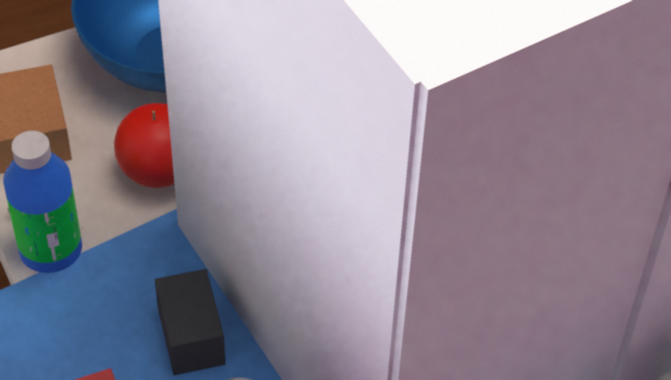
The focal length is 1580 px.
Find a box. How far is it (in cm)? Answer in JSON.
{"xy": [190, 321], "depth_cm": 128.2}
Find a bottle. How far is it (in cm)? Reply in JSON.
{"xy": [42, 205], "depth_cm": 129.2}
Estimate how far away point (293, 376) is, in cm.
126.8
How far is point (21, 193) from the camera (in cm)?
128.7
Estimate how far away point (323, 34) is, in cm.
92.5
